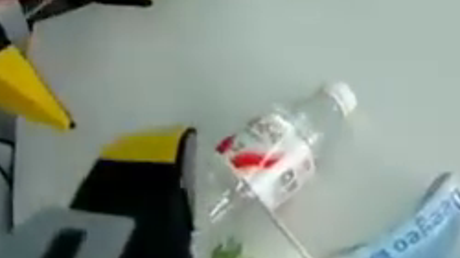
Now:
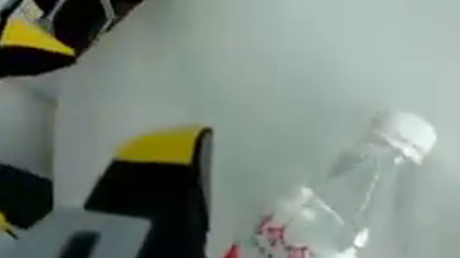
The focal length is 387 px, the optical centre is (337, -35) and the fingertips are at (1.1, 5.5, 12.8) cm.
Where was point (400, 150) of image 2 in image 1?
[337, 102]
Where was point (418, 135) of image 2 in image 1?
[348, 97]
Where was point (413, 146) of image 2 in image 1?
[344, 103]
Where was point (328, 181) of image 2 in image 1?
[295, 108]
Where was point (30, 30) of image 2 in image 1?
out of view
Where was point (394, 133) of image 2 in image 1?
[336, 91]
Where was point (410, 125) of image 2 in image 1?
[345, 91]
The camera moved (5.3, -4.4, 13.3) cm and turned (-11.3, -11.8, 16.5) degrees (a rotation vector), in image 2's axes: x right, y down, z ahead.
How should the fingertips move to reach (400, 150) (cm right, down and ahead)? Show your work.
Same point in image 1: (337, 102)
Lens distortion: significant, but it mostly cancels in the depth
Corrected for the turn = (337, 102) rotated by (11.3, 11.8, -16.5) degrees = (443, 7)
Disparity in y = 7 - 150 = -143 px
Pixels from centre = 7 - (-35) = 42 px
Depth = (focal length * move down - pixels from centre * move ahead) / disparity = (387 * (-4.4) - 42 * 13.3) / (-143) = (-1702.8 - 558.6) / (-143) = -2261.4 / (-143) = 15.8 cm
Right of the camera ~ 2.8 cm
Down from the camera ~ 8.3 cm
From the fingertips = (right, down, depth) - fingertips = (2.8, 8.3, 15.8) - (1.1, 5.5, 12.8) = (1.7, 2.8, 3.0) cm
If I closed now, would that point be between the fingertips? no
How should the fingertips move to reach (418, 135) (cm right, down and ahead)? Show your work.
Same point in image 1: (348, 97)
Lens distortion: significant, but it mostly cancels in the depth
Corrected for the turn = (348, 97) rotated by (11.3, 11.8, -16.5) degrees = (453, 0)
Disparity in y = 0 - 135 = -135 px
Pixels from centre = 0 - (-35) = 35 px
Depth = (focal length * move down - pixels from centre * move ahead) / disparity = (387 * (-4.4) - 35 * 13.3) / (-135) = (-1702.8 - 465.5) / (-135) = -2168.3 / (-135) = 16.1 cm
Right of the camera ~ 3.7 cm
Down from the camera ~ 7.7 cm
From the fingertips = (right, down, depth) - fingertips = (3.7, 7.7, 16.1) - (1.1, 5.5, 12.8) = (2.6, 2.2, 3.3) cm
If I closed now, would that point be between the fingertips? no
